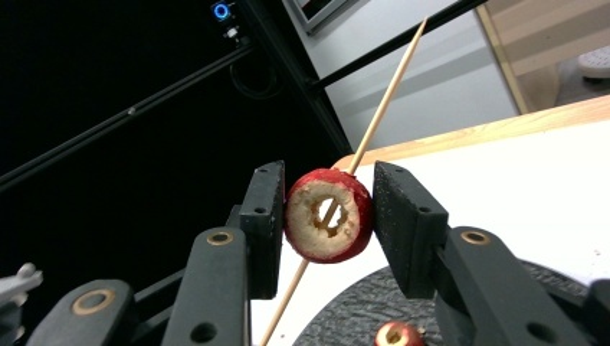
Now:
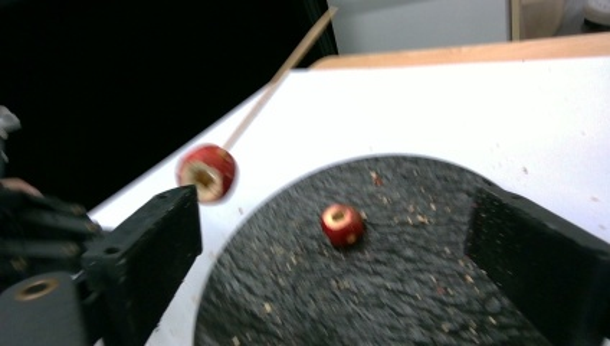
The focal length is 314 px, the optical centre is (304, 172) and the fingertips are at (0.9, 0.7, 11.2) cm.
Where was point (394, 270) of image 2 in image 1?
out of view
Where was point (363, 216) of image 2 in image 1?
[421, 331]
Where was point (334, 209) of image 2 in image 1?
[387, 328]
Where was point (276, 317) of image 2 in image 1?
out of view
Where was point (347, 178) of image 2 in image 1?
[392, 285]
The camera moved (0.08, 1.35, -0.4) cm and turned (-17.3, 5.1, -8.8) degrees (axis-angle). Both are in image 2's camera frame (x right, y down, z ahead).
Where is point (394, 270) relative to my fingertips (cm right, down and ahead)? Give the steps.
Match in image 1: out of view, so can't triangulate
Depth by eye: about 19.0 cm
Right of the camera = (x - centre x) * depth / focal length = (394 - 304) * 19.0 / 314 = 5.4 cm
Down from the camera = (y - centre y) * depth / focal length = (270 - 172) * 19.0 / 314 = 5.9 cm
Offset = (right, down, depth) - fingertips = (5.4, 5.9, 19.0) - (0.9, 0.7, 11.2) = (4.5, 5.2, 7.8) cm
Is that point where the fingertips would close? no
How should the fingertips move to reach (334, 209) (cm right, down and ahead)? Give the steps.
Match in image 1: (387, 328)
Lens distortion: small, but there's too little parallax to triangulate reliably
Depth by eye: about 22.6 cm
Right of the camera = (x - centre x) * depth / focal length = (334 - 304) * 22.6 / 314 = 2.2 cm
Down from the camera = (y - centre y) * depth / focal length = (209 - 172) * 22.6 / 314 = 2.7 cm
Offset = (right, down, depth) - fingertips = (2.2, 2.7, 22.6) - (0.9, 0.7, 11.2) = (1.3, 2.0, 11.4) cm
Is that point where the fingertips would close? no
